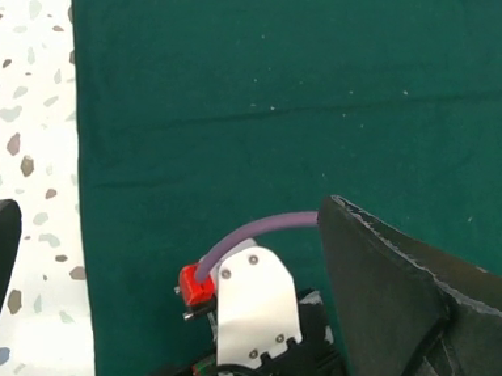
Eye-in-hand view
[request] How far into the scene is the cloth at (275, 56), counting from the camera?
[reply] 49 centimeters.
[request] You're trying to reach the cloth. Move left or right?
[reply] Right.
